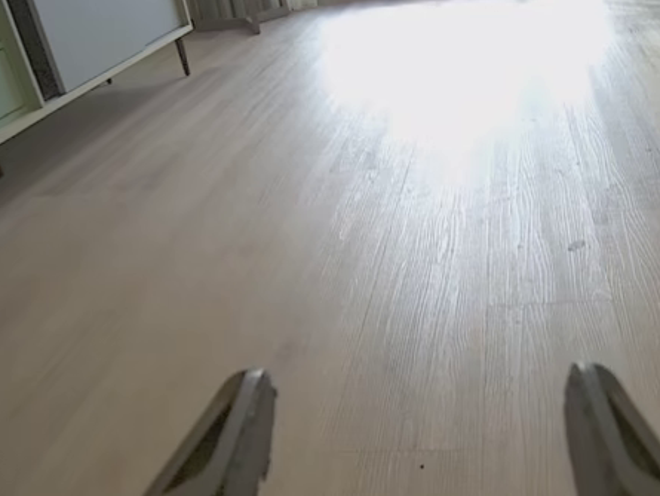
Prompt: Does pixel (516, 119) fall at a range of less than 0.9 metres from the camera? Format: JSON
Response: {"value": false}

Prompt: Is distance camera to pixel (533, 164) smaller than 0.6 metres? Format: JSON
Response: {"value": false}

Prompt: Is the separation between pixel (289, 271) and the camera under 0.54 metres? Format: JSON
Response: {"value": false}

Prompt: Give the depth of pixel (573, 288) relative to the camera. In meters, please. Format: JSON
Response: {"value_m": 1.05}

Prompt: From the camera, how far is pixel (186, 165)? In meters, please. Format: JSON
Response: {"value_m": 1.87}

